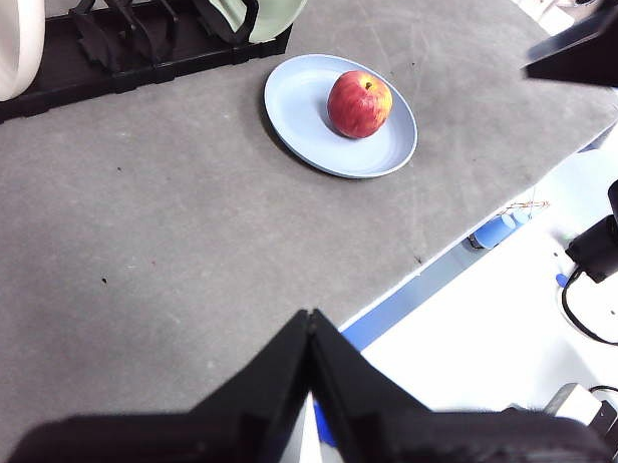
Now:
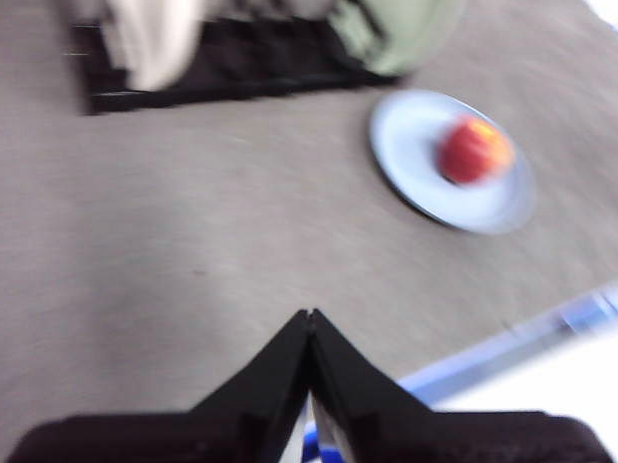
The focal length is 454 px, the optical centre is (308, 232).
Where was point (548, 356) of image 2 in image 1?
[459, 279]
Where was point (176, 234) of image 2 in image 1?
[72, 244]
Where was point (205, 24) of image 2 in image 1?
[58, 19]
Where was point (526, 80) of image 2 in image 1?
[400, 25]
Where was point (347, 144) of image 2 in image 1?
[237, 118]
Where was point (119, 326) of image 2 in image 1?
[31, 351]
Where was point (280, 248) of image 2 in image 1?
[188, 235]
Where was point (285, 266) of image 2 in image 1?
[196, 251]
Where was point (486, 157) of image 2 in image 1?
[374, 105]
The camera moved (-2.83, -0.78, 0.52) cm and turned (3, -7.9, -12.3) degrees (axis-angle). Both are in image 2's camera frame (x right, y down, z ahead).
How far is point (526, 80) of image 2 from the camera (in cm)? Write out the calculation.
Match in image 1: (400, 25)
Lens distortion: small
Corrected for the turn = (400, 25) rotated by (-3, 7.9, 12.3) degrees = (506, 76)
Disparity in x = 506 - 526 = -20 px
Pixels from centre = 506 - 308 = 198 px
Depth = (focal length · move right - pixels from centre · move ahead) / disparity = (454 · (-2.83) - 198 · 0.52) / (-20) = (-1284.82 - 102.96) / (-20) = -1387.78 / (-20) = 69.4 cm
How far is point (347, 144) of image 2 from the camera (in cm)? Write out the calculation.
Match in image 1: (237, 118)
Lens distortion: small
Corrected for the turn = (237, 118) rotated by (-3, 7.9, 12.3) degrees = (323, 138)
Disparity in x = 323 - 347 = -24 px
Pixels from centre = 323 - 308 = 15 px
Depth = (focal length · move right - pixels from centre · move ahead) / disparity = (454 · (-2.83) - 15 · 0.52) / (-24) = (-1284.82 - 7.8) / (-24) = -1292.62 / (-24) = 53.9 cm
